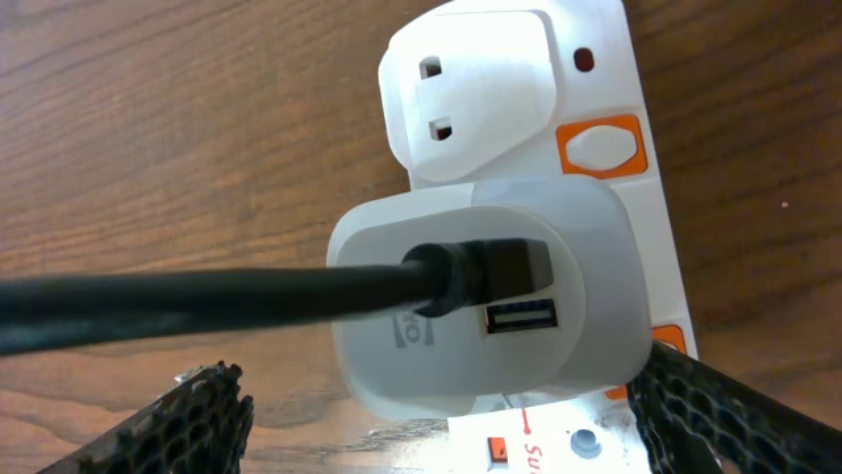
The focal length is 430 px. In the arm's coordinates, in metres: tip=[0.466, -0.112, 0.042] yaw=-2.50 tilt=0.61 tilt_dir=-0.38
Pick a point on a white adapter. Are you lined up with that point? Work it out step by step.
White adapter: at (590, 277)
Spot straight below the gripper: (415, 391)
Gap right in the picture ≈ 0.036 m
Gap up in the picture ≈ 0.026 m
Picture right, in the arm's axes = (cos(yaw), sin(yaw)) = (cos(-2.50), sin(-2.50)) = (-0.801, -0.598)
Picture up, in the arm's axes = (-sin(yaw), cos(yaw)) = (0.598, -0.801)
Move = gap right × picture right + gap up × picture up = 0.036 × (-0.801, -0.598) + 0.026 × (0.598, -0.801) = (-0.013, -0.042) m
Target = tip + move = (0.466, -0.112) + (-0.013, -0.042) = (0.453, -0.154) m
Distance to move = √((-0.013)² + (-0.042)²) = 0.044 m
Lined up (within 0.02 m)? 0.044 ≥ 0.02, so no
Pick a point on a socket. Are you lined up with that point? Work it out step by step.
Socket: at (619, 79)
Spot straight below the gripper: (415, 391)
Gap right in the picture ≈ 0.045 m
Gap up in the picture ≈ 0.076 m
Picture right, in the arm's axes = (cos(yaw), sin(yaw)) = (cos(-2.50), sin(-2.50)) = (-0.801, -0.598)
Picture up, in the arm's axes = (-sin(yaw), cos(yaw)) = (0.598, -0.801)
Move = gap right × picture right + gap up × picture up = 0.045 × (-0.801, -0.598) + 0.076 × (0.598, -0.801) = (0.009, -0.088) m
Target = tip + move = (0.466, -0.112) + (0.009, -0.088) = (0.475, -0.200) m
Distance to move = √(0.009² + (-0.088)²) = 0.088 m
Lined up (within 0.02 m)? 0.088 ≥ 0.02, so no
